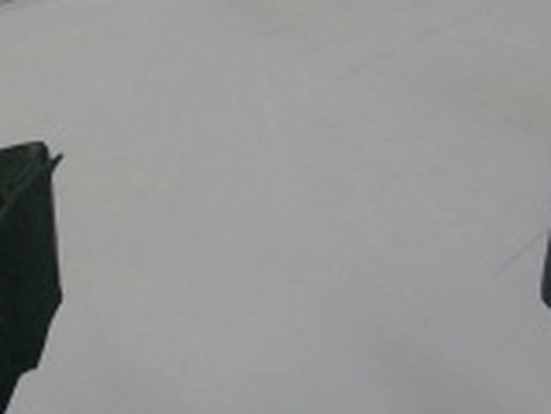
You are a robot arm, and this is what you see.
**the camera and the spot at 184,298 more than 3 inches apart? Reply YES or NO.**
YES.

**depth from camera for the spot at 542,239
(in inches) Roughly is fine. Write numbers in words.**
Nine inches.

**What depth does the camera see the spot at 290,250 at in inches? Roughly is fine. Write numbers in words.**
Nine inches.

**Pick the nearer of the spot at 74,139 and the spot at 504,319.**
The spot at 504,319.

**Camera distance of the spot at 370,391 in inches? Roughly is fine. Write numbers in words.**
Seven inches.

**What's the depth to the spot at 280,291 in inches? Roughly is fine. Write numbers in words.**
Nine inches.

